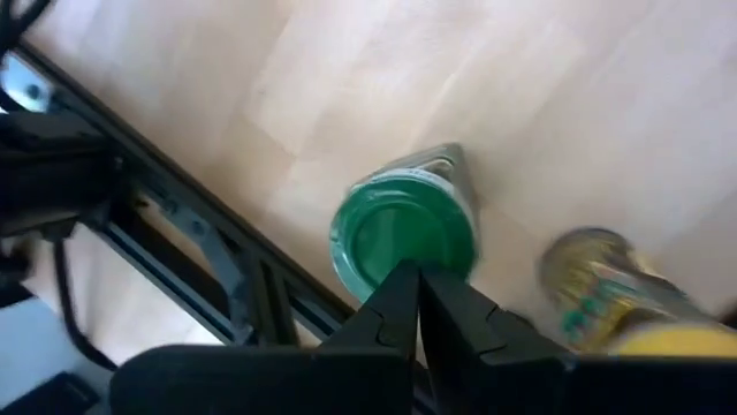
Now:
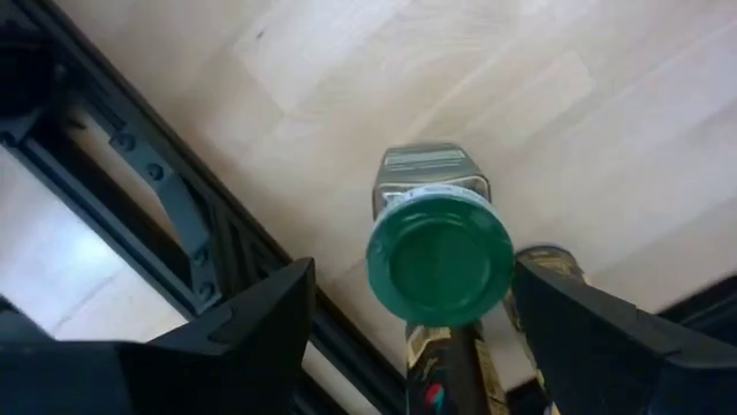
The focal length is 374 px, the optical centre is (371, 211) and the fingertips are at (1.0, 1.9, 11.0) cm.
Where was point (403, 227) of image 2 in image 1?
[356, 214]
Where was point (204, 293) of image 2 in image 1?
[244, 327]
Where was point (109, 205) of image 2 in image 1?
[169, 266]
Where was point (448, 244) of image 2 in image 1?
[402, 224]
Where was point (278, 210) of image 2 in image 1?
[306, 243]
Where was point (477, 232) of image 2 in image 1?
[428, 207]
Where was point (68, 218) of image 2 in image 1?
[146, 283]
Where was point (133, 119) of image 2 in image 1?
[172, 186]
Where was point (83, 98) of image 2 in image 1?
[138, 180]
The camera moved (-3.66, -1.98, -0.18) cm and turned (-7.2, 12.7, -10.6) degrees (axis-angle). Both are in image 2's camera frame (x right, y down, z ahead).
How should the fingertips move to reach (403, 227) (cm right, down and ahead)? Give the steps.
Match in image 1: (356, 214)
Lens distortion: small
Without the rotation = (356, 214) rotated by (7.2, -12.7, 10.6) degrees = (275, 155)
Parallax in x = 275 - 403 = -128 px
Pixels from centre = 275 - 371 = -96 px
Depth = (focal length * move right - pixels from centre * move ahead) / parallax = (374 * (-3.66) - (-96) * (-0.18)) / (-128) = (-1368.84 - 17.28) / (-128) = -1386.12 / (-128) = 10.8 cm
Right of the camera = (x - centre x) * depth / focal length = (403 - 371) * 10.8 / 374 = 0.9 cm
Down from the camera = (y - centre y) * depth / focal length = (227 - 211) * 10.8 / 374 = 0.5 cm
Offset = (right, down, depth) - fingertips = (0.9, 0.5, 10.8) - (1.0, 1.9, 11.0) = (-0.1, -1.4, -0.2) cm
Between the fingers? maybe
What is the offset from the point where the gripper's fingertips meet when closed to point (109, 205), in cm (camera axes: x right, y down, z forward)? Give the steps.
Match in image 1: (169, 266)
Lens distortion: small
Without the rotation = (169, 266) rotated by (7.2, -12.7, 10.6) degrees = (43, 171)
Parallax in x = 43 - 109 = -66 px
Pixels from centre = 43 - 371 = -328 px
Depth = (focal length * move right - pixels from centre * move ahead) / parallax = (374 * (-3.66) - (-328) * (-0.18)) / (-66) = (-1368.84 - 59.04) / (-66) = -1427.88 / (-66) = 21.6 cm
Right of the camera ≈ -15.3 cm
Down from the camera ≈ -0.3 cm
Offset = (right, down, depth) - fingertips = (-15.3, -0.3, 21.6) - (1.0, 1.9, 11.0) = (-16.3, -2.2, 10.6) cm
Between the fingers? no
